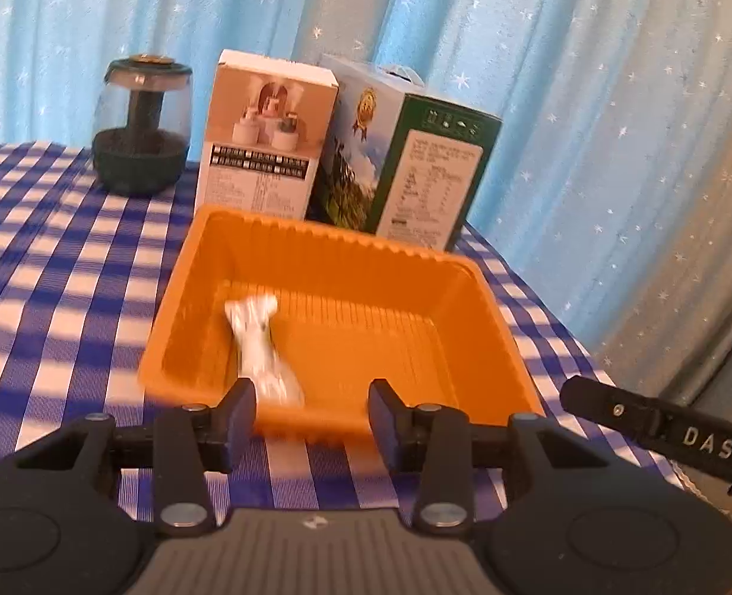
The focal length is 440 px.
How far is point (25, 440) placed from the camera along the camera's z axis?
208 millimetres

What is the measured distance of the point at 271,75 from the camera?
16.29 inches

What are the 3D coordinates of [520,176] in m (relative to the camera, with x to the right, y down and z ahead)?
(0.311, -0.236, 0.820)

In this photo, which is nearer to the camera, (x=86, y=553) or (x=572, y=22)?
(x=86, y=553)

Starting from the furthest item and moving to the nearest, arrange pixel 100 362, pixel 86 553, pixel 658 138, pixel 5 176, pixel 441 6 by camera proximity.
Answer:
pixel 658 138 → pixel 441 6 → pixel 5 176 → pixel 100 362 → pixel 86 553

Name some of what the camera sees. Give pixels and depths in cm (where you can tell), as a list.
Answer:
- white wrapped candy (261, 344): 31.9 cm
- green carton (415, 166): 43.6 cm
- dark green glass jar (142, 130)
- orange plastic tray (326, 243): 39.8 cm

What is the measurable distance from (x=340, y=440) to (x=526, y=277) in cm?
76.2

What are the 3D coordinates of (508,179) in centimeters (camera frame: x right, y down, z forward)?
(29.1, -23.2, 83.8)

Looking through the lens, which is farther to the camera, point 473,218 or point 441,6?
point 473,218

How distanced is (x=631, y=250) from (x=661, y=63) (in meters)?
0.440

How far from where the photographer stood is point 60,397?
0.244m

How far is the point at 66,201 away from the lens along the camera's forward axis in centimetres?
42.0

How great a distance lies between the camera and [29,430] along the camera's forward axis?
0.215 m

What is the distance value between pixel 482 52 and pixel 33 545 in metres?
0.782

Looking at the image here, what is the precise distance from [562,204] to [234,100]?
0.691 meters

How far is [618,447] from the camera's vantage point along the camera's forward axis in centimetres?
38.9

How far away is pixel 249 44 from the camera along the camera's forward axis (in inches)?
27.21

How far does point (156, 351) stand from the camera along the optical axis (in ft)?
0.761
